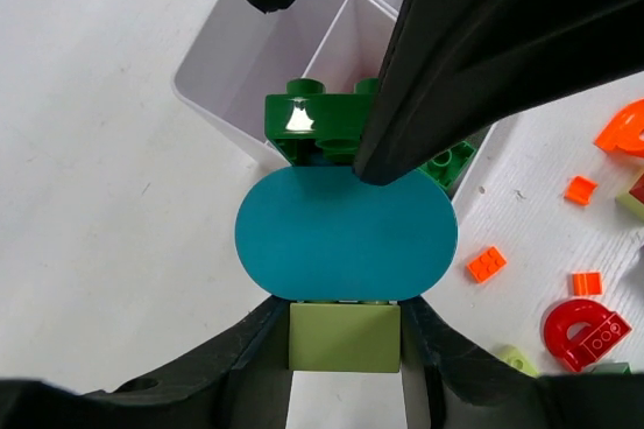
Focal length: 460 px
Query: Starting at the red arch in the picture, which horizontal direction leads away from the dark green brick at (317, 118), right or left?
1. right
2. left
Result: 1. right
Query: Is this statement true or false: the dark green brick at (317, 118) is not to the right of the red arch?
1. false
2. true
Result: 2. true
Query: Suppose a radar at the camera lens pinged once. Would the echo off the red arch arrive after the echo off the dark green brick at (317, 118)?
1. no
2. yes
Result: 2. yes
